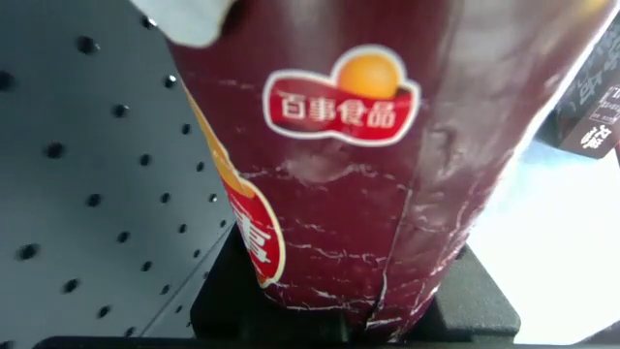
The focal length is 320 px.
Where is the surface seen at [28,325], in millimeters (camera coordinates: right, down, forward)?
(-109, 57, 121)

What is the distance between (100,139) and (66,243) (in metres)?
0.04

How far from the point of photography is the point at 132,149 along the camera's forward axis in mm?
136

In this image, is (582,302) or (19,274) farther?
(582,302)

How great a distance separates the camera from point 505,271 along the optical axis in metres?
0.25

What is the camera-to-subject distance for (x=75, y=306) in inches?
5.35

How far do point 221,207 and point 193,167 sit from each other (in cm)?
4.1

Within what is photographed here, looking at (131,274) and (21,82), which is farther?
(131,274)

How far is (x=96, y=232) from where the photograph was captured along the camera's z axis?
0.13 metres

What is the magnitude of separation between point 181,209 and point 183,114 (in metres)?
0.05

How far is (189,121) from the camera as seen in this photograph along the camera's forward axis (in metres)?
0.16

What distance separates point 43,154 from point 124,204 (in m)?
0.04

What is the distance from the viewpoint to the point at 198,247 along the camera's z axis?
199 millimetres

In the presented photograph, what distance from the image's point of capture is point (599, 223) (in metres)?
0.29

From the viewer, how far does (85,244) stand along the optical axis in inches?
5.15

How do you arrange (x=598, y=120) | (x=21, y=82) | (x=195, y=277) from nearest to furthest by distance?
(x=21, y=82) → (x=195, y=277) → (x=598, y=120)

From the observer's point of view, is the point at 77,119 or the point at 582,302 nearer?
the point at 77,119

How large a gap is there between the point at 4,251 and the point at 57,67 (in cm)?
6.4

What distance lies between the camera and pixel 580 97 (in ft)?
1.05

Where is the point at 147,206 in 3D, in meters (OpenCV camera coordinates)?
(-0.079, 0.014, 0.154)

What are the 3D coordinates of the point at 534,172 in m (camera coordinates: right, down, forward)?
(0.238, -0.006, 0.332)

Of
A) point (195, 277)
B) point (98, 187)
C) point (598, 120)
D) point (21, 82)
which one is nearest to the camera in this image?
point (21, 82)

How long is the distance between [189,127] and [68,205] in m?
0.06
